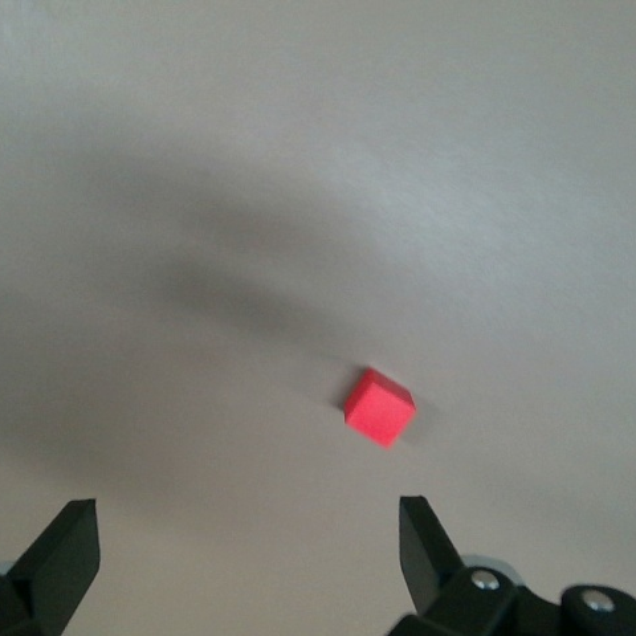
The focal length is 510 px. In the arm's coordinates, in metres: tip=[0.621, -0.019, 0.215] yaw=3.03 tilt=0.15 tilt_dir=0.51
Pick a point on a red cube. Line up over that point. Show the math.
Red cube: at (380, 410)
Where the gripper would land: (301, 342)
Gap right in the picture ≈ 0.057 m
Gap up in the picture ≈ -0.039 m
Picture right, in the arm's axes = (cos(yaw), sin(yaw)) = (cos(3.03), sin(3.03)) = (-0.994, 0.111)
Picture up, in the arm's axes = (-sin(yaw), cos(yaw)) = (-0.111, -0.994)
Move = gap right × picture right + gap up × picture up = 0.057 × (-0.994, 0.111) + (-0.039) × (-0.111, -0.994) = (-0.052, 0.045) m
Target = tip + move = (0.621, -0.019) + (-0.052, 0.045) = (0.569, 0.026) m
Length of the move = √((-0.052)² + 0.045²) = 0.069 m
Lined up already (within 0.02 m)? 0.069 ≥ 0.02, so no
